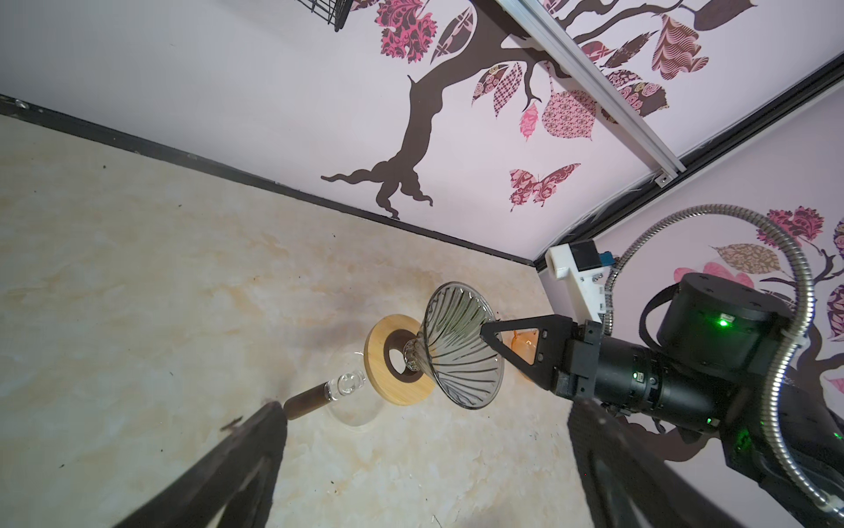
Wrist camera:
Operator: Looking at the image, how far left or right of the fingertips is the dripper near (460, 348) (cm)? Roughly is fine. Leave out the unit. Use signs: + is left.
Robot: -4
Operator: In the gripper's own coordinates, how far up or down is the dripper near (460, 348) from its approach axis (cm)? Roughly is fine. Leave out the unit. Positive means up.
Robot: -14
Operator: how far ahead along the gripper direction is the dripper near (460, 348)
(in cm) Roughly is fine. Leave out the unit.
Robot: 18
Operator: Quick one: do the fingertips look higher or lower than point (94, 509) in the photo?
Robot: higher
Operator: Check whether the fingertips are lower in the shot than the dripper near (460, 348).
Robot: yes
